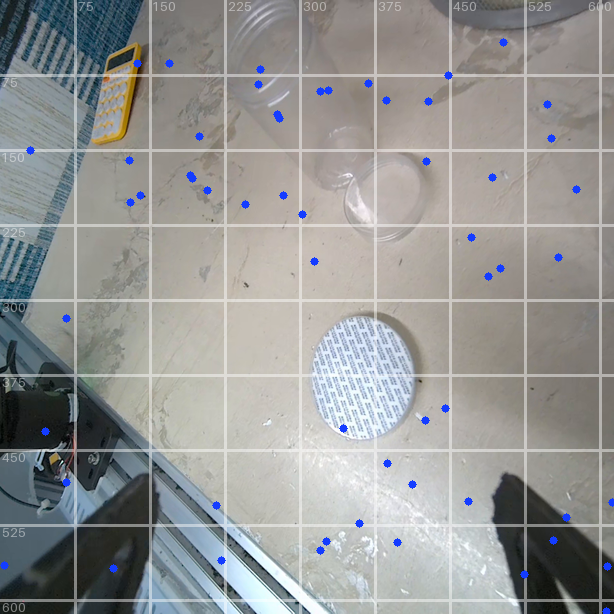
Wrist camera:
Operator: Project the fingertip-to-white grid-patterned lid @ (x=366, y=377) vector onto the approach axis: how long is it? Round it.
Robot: 6 inches.
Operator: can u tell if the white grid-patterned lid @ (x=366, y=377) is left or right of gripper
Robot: Right.
